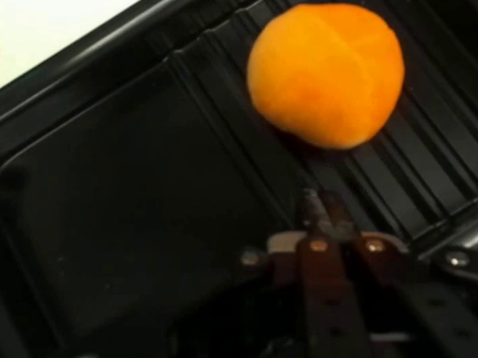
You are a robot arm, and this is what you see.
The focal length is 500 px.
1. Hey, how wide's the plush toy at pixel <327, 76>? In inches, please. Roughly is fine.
~2 in
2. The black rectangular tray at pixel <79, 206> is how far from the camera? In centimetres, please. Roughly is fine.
~21 cm
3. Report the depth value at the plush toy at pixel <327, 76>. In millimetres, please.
~168 mm
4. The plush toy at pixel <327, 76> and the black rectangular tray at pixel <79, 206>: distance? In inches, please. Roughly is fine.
~5 in
